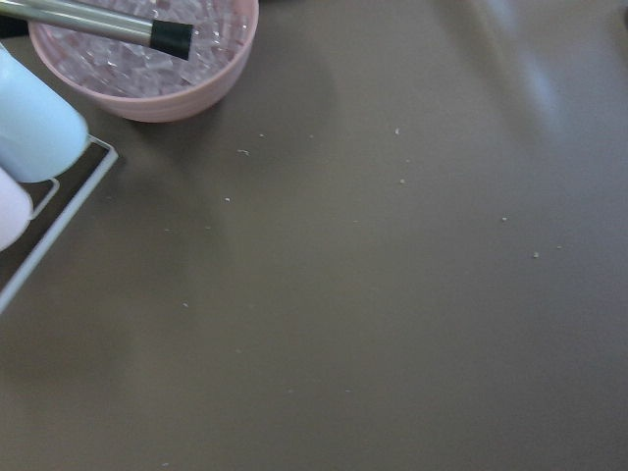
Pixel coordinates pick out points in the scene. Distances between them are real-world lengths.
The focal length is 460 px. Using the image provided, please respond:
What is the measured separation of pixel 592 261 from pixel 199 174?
1.353ft

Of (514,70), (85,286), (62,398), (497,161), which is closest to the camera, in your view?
(62,398)

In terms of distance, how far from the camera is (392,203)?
469 mm

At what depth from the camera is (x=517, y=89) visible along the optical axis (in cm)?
52.6

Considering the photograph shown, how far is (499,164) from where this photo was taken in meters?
0.494

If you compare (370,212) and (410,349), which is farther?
(370,212)

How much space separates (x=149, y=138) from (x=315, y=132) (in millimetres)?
171

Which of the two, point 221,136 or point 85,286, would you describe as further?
point 221,136

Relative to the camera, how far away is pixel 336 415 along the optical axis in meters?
0.403

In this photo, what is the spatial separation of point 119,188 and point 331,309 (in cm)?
23.8

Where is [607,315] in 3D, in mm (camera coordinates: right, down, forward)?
(294, 77, 455)

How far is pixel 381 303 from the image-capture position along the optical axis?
0.437 metres

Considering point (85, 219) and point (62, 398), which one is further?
point (85, 219)

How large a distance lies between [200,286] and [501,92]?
1.299 ft

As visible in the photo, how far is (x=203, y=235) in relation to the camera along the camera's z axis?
1.446 ft

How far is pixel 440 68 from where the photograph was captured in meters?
0.525

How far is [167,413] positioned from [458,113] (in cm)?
42.4

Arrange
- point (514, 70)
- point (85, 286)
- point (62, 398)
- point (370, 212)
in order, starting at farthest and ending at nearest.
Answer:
point (514, 70) → point (370, 212) → point (85, 286) → point (62, 398)

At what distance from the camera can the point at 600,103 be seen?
1.740 ft

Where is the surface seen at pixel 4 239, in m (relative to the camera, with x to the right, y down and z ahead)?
(-0.227, 0.001, 0.333)

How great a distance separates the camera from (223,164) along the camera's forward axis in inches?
18.31

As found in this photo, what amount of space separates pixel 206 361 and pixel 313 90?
0.303 metres

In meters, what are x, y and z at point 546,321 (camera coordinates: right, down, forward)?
(0.227, 0.082, 0.447)
